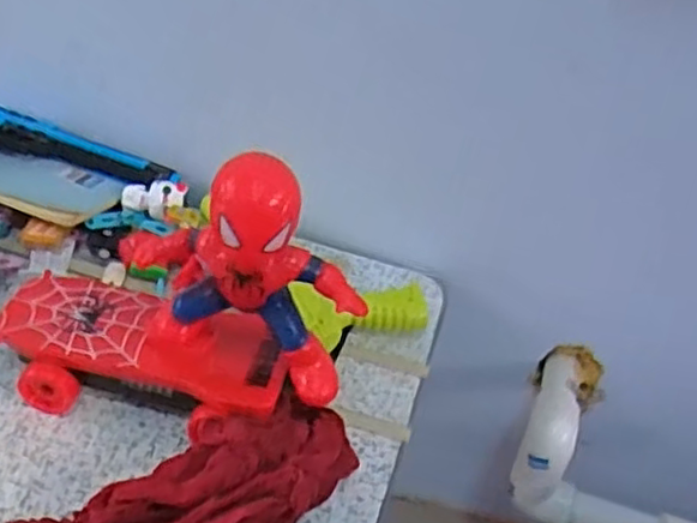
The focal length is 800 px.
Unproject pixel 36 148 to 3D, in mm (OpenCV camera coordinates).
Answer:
(-282, -102, 727)

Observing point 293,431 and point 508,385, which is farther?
point 508,385

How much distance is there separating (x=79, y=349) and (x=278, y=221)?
0.594 ft

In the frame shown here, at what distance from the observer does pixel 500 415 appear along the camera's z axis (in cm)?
90.8

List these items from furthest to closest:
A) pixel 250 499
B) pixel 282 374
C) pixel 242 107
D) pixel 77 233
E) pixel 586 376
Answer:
pixel 242 107, pixel 586 376, pixel 77 233, pixel 282 374, pixel 250 499

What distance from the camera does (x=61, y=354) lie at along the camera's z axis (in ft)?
1.70

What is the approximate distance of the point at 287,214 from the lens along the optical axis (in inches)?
17.12

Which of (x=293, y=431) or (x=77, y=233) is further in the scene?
(x=77, y=233)

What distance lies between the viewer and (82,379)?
53.6 cm

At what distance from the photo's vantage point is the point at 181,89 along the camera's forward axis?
85.1cm

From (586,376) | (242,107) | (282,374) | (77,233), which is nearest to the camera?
(282,374)

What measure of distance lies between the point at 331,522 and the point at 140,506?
11.8cm

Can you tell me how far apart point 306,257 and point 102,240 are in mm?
276

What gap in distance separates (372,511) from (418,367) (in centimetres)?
14.7

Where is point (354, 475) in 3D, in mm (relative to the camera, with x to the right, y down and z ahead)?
(4, 142, 533)

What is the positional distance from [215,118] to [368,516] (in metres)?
0.51

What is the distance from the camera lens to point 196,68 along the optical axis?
85.1cm

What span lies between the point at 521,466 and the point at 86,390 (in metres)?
0.38

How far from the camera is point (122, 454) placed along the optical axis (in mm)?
521

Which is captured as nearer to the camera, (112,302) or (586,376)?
(112,302)

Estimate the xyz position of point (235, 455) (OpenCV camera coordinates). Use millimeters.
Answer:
(-67, 115, 478)

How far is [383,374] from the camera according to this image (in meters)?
0.61

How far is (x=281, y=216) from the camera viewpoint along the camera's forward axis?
43.4 cm
